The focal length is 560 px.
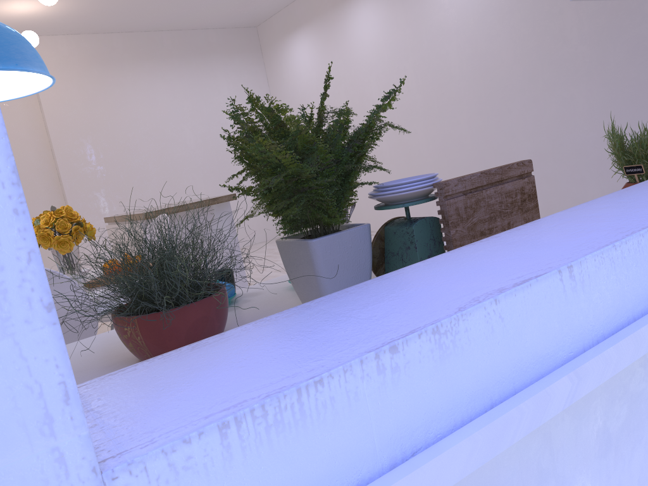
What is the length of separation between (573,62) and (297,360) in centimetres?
452

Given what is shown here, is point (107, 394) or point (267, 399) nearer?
point (267, 399)

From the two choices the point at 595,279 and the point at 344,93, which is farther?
the point at 344,93

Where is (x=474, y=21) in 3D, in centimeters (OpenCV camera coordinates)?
(131, -192, 487)

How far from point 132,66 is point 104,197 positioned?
5.44ft

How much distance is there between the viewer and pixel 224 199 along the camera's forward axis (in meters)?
3.89

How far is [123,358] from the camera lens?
119cm

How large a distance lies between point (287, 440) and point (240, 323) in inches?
37.3

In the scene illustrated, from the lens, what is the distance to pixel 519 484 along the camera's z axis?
2.66 feet

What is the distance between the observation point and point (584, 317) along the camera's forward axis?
539 mm

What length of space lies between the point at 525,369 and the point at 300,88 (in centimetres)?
714

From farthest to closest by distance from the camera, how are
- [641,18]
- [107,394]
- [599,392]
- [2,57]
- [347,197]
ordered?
[641,18], [2,57], [347,197], [599,392], [107,394]

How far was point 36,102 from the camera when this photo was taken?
6427mm

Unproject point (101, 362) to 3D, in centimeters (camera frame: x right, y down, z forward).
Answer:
(-47, 25, 119)

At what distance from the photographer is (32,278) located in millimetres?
277

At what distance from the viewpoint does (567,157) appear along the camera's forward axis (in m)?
4.47

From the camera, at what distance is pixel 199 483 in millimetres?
327

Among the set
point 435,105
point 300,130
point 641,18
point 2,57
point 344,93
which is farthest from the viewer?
point 344,93

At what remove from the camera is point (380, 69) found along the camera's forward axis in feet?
19.6

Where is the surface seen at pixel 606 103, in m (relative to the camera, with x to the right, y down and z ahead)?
(2.07, -1.02, 4.11)

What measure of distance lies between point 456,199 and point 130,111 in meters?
6.48

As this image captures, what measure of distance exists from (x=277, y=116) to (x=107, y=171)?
20.4ft

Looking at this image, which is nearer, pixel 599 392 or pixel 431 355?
pixel 431 355
